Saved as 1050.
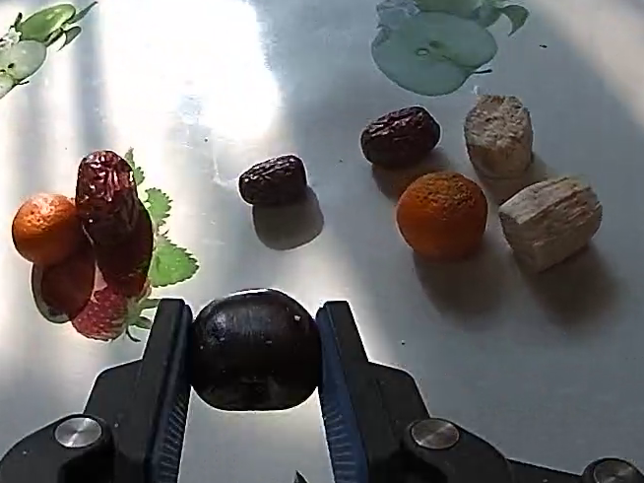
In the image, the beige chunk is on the right.
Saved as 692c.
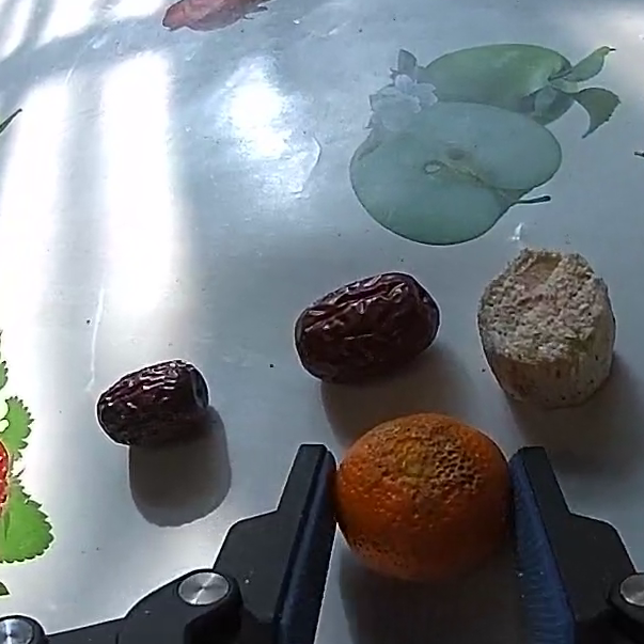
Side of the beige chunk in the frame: right.
